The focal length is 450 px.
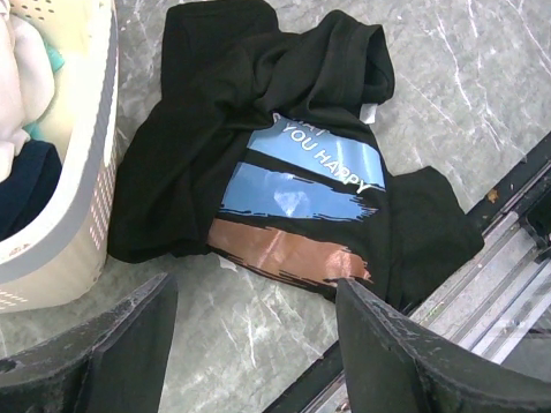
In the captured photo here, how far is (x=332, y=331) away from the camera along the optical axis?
1.290 feet

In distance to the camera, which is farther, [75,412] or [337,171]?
[337,171]

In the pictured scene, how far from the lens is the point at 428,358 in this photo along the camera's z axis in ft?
0.271

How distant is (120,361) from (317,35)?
1.173 feet

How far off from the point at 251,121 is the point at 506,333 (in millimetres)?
310

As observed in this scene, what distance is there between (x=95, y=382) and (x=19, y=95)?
29.3 cm

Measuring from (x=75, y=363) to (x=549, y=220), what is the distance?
50.9cm

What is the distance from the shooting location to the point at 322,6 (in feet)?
1.697

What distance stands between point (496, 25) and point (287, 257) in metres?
0.417

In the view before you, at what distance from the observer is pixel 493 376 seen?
0.070 meters

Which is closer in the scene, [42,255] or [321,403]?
[42,255]

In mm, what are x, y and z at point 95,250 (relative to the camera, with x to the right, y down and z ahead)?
(-123, 30, 303)

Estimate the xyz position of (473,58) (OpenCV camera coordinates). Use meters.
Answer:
(0.231, -0.173, 0.541)

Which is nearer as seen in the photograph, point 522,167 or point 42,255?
point 42,255

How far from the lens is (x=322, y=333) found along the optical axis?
0.390m

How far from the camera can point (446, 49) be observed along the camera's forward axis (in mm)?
536

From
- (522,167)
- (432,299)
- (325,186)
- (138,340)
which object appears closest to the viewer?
(138,340)

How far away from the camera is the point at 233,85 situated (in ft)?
1.188

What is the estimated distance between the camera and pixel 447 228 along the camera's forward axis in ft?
1.393

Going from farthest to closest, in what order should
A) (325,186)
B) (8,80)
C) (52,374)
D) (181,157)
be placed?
(325,186)
(181,157)
(8,80)
(52,374)

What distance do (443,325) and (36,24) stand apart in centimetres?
44.9

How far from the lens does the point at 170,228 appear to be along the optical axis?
0.346 meters

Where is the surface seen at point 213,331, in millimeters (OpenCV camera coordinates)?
(-52, 104, 371)
